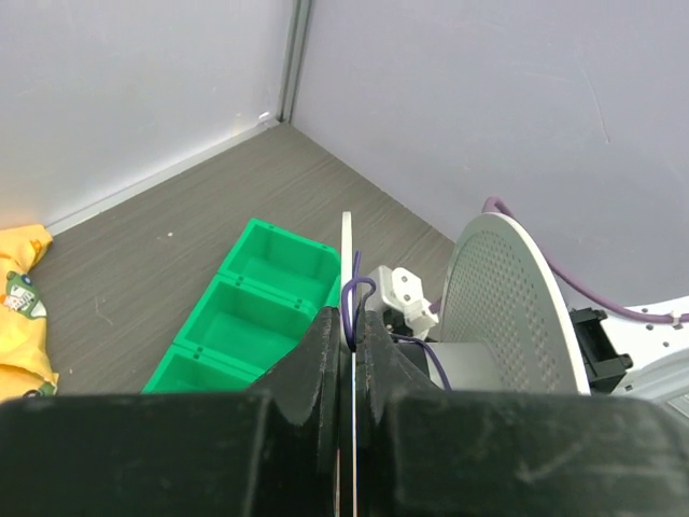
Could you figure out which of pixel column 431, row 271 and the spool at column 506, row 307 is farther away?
pixel column 431, row 271
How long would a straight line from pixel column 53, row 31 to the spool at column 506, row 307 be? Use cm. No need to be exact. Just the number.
65
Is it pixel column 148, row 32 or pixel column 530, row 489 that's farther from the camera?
pixel column 148, row 32
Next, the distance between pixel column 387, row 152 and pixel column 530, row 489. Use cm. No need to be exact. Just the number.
95
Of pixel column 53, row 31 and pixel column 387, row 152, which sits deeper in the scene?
pixel column 387, row 152
